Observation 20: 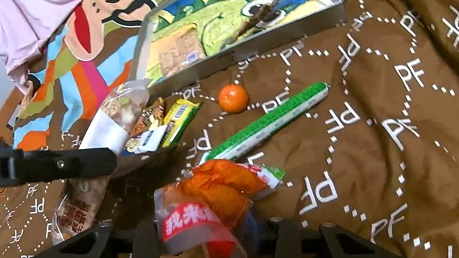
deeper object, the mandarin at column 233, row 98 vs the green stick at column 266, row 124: the mandarin
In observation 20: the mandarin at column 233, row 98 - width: 1.4 inches
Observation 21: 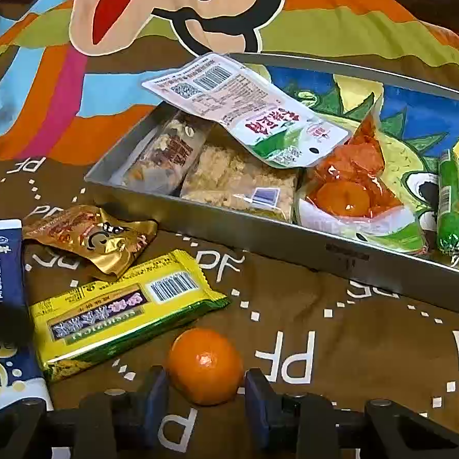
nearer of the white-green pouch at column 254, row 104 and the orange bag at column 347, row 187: the orange bag
